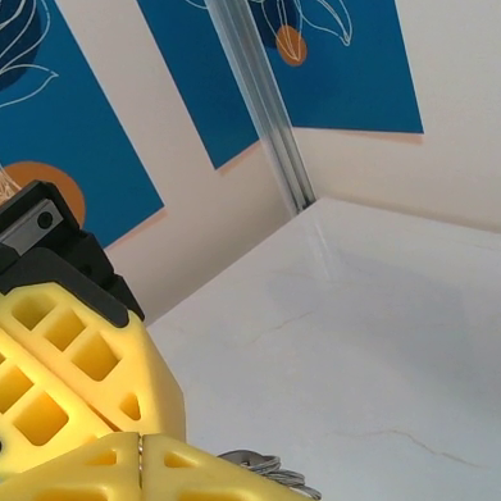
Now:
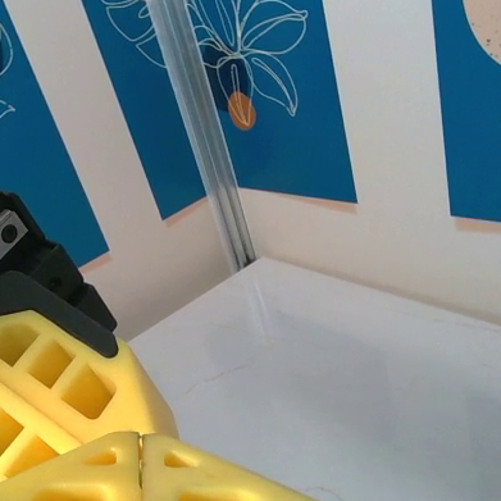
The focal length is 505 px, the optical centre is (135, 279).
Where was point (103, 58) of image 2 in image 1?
[140, 8]
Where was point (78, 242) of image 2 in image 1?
[131, 202]
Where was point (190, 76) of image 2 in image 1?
[233, 14]
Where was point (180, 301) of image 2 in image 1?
[239, 250]
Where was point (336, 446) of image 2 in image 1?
[409, 389]
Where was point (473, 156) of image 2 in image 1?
out of view
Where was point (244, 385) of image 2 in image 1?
[310, 331]
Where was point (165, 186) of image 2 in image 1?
[216, 135]
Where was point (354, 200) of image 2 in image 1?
[419, 130]
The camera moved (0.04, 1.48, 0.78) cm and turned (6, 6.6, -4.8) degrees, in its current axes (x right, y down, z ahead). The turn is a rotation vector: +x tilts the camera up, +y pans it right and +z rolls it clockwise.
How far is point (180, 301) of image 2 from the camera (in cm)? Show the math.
Match in image 1: (239, 250)
Lens distortion: small
Corrected for the turn = (239, 250) rotated by (-6, -6.6, 4.8) degrees = (179, 309)
Disparity in y = 309 − 301 = 8 px, too small to triangulate
Depth by eye ≈ 92.1 cm
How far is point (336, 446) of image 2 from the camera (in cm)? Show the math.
Match in image 1: (409, 389)
Lens distortion: small
Corrected for the turn = (409, 389) rotated by (-6, -6.6, 4.8) degrees = (333, 458)
Disparity in y = 458 − 446 = 12 px
Pixels from centre = 458 − 279 = 179 px
Depth = (focal length × move down − pixels from centre × move ahead) ÷ disparity = (505 × 1.48 − 179 × 0.78) ÷ 12 = (747.4 − 139.62) ÷ 12 = 607.78 ÷ 12 = 50.6 cm
